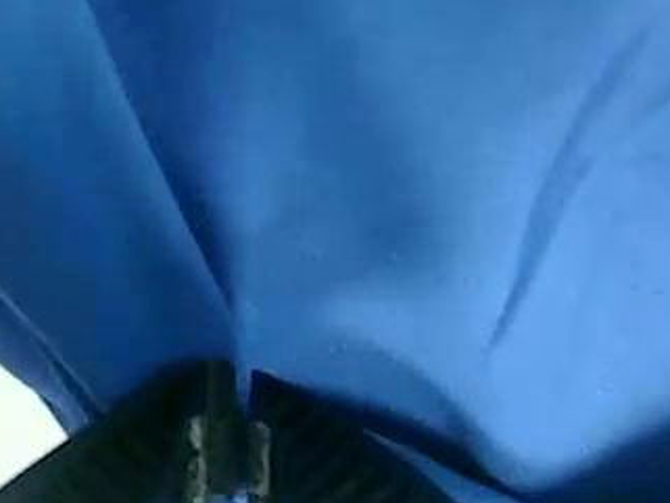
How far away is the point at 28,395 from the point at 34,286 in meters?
0.021

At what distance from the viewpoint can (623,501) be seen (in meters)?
0.142

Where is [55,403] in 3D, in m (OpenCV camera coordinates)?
(-0.040, 0.022, 0.134)

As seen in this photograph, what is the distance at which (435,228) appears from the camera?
12.1cm

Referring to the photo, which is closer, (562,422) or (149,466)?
(149,466)

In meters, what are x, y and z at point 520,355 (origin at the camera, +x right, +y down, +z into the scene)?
(0.025, 0.014, 0.129)

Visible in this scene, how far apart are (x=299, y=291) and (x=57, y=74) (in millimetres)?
41

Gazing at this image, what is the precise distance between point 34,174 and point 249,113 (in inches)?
1.16

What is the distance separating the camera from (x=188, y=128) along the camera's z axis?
11.6cm

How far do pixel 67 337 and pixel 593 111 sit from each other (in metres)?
0.075

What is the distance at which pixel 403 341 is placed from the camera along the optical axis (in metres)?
0.127

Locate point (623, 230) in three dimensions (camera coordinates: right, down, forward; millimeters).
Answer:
(37, -3, 122)

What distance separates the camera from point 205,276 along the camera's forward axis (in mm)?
126

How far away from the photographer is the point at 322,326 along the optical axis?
12.7 cm

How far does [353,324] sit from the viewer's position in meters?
0.127

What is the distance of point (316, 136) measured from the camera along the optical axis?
117mm

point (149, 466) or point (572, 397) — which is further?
point (572, 397)

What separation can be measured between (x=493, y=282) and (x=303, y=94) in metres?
0.035

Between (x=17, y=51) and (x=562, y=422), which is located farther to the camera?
(x=562, y=422)

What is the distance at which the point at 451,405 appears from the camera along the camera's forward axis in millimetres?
132
